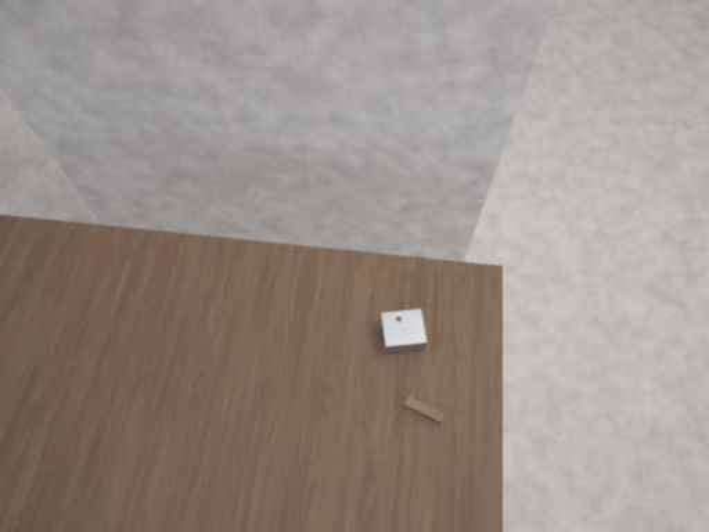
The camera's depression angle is 62°.
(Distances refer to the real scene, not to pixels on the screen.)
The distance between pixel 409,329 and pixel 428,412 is 15.1cm.
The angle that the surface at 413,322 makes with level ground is 0°.
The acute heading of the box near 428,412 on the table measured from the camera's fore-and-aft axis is 63°.
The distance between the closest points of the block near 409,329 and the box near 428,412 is 8.5cm.
